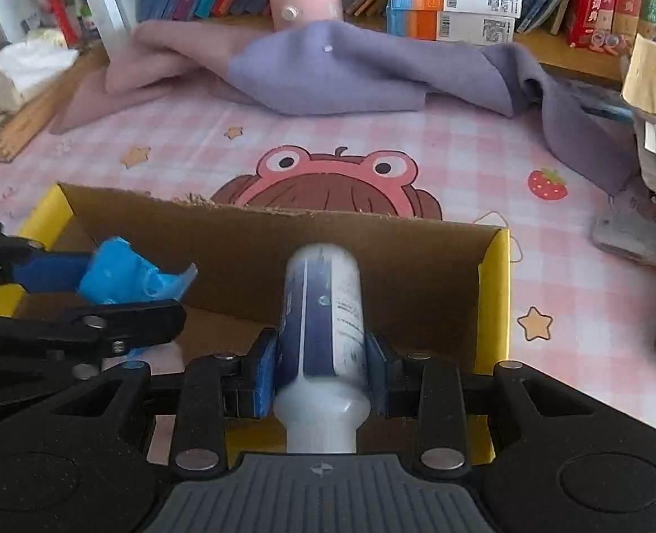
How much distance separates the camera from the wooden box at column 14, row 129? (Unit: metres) Close to 0.437 metres.
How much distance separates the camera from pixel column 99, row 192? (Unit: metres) Close to 0.199 metres.
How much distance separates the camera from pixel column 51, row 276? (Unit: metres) Close to 0.146 metres.
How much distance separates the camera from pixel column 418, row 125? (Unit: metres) Close to 0.386 metres.
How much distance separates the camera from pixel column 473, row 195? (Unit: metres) Close to 0.328 metres.
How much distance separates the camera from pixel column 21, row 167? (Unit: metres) Close to 0.433 metres.
